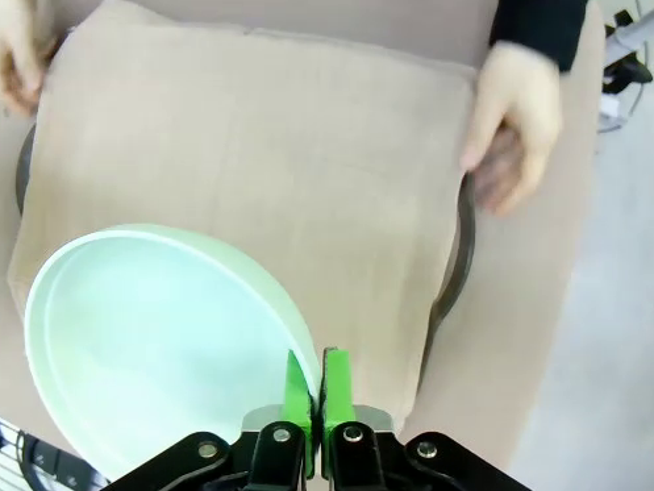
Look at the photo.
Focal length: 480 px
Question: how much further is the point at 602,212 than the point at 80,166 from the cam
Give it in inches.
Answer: Compared with the point at 80,166, the point at 602,212 is farther from the lens by 33.8 inches.

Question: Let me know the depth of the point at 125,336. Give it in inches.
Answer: The point at 125,336 appears at a camera distance of 6.5 inches.

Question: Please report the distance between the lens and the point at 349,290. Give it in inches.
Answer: From the lens, the point at 349,290 is about 15.6 inches away.

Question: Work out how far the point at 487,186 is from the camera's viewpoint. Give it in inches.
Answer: Along the camera's viewing axis, the point at 487,186 is 14.5 inches out.

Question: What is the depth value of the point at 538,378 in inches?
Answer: The estimated depth of the point at 538,378 from the camera is 16.0 inches.

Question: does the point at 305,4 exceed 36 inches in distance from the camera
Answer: nope

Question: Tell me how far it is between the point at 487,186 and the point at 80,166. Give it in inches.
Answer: In the real scene, the point at 487,186 and the point at 80,166 are separated by 14.3 inches, point to point.

